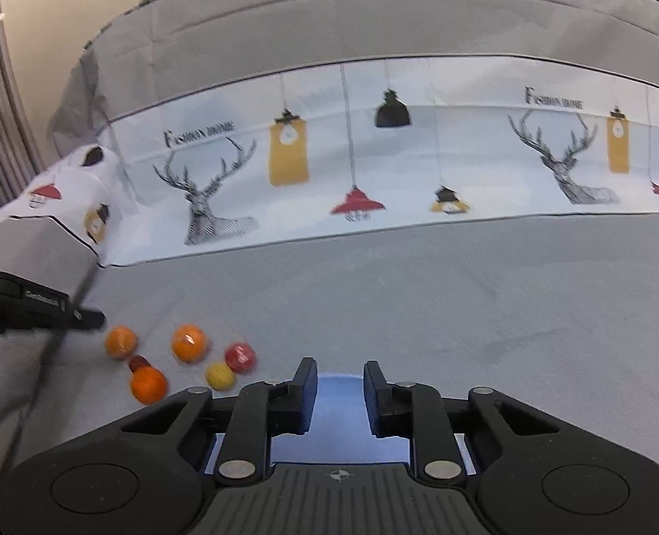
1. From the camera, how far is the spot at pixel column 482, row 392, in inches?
3.4 inches.
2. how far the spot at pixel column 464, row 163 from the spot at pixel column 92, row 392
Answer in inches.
23.9 inches.
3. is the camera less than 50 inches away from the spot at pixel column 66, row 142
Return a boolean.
True
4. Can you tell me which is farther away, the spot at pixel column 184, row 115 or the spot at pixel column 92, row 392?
The spot at pixel column 184, row 115.
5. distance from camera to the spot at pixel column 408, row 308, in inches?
13.6 inches.
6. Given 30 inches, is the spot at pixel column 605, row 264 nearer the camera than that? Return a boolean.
True
